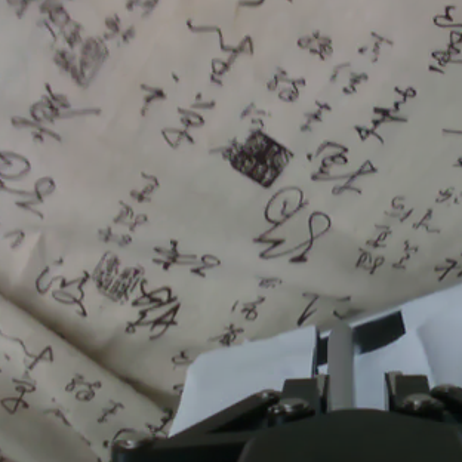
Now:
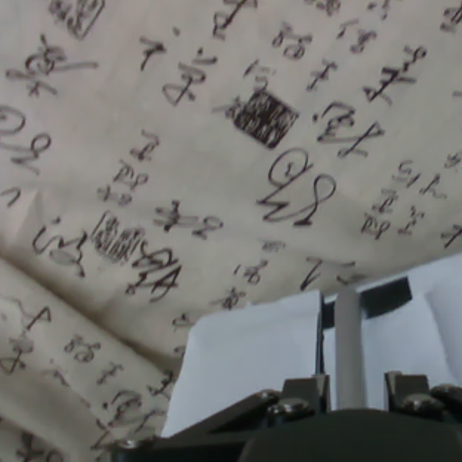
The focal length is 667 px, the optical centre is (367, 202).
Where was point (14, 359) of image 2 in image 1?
[16, 398]
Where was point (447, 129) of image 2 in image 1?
[438, 165]
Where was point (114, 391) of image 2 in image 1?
[115, 429]
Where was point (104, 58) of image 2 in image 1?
[107, 104]
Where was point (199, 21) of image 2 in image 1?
[197, 68]
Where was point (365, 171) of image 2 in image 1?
[358, 207]
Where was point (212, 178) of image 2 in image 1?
[211, 217]
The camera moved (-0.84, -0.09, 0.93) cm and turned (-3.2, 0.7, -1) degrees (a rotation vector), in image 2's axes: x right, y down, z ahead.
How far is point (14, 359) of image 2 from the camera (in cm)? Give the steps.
In image 1: (16, 398)
Lens distortion: small
Corrected for the turn = (16, 398) rotated by (3.2, -0.7, 1) degrees = (8, 353)
Parallax in x = 8 − 14 = -6 px, too small to triangulate
Depth ≈ 46.8 cm
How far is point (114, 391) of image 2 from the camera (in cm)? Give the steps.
In image 1: (115, 429)
Lens distortion: small
Corrected for the turn = (115, 429) rotated by (3.2, -0.7, 1) degrees = (106, 385)
Parallax in x = 106 − 114 = -8 px, too small to triangulate
Depth ≈ 48.8 cm
